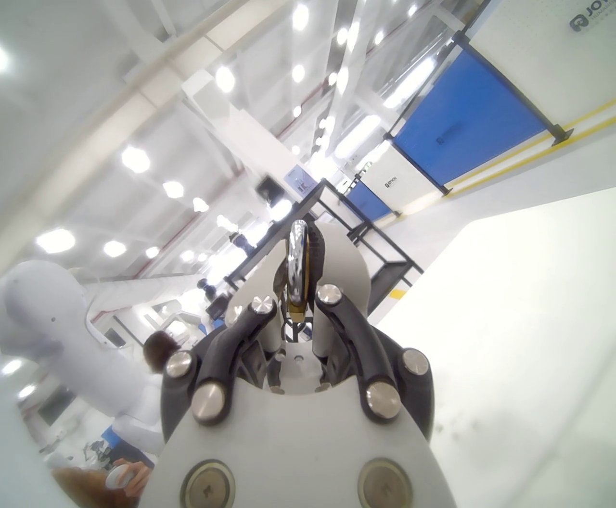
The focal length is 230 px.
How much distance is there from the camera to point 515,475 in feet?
0.578

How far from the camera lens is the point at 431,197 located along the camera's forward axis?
3447mm

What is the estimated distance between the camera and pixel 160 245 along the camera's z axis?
4.423 m

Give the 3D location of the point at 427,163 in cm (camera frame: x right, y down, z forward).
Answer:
(169.9, -112.3, 305.1)

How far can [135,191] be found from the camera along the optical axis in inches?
117.52

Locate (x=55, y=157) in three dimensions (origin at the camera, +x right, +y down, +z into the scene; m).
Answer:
(-1.988, -0.722, 1.734)

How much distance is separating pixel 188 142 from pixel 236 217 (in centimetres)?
225.2

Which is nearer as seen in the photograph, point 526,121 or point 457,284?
point 457,284

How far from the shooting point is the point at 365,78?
3.892 m

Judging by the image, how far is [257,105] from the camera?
10.537 feet

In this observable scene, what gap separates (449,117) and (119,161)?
358.0 centimetres

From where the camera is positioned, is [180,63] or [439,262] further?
[180,63]

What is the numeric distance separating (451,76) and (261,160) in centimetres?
196.9

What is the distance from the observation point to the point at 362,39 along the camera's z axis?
118.10 inches

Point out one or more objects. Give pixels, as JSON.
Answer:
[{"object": "chrome shackle", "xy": [299, 260]}]

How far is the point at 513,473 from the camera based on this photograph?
7.05 inches

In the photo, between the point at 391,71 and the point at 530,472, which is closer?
the point at 530,472

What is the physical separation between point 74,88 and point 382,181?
390.5 cm
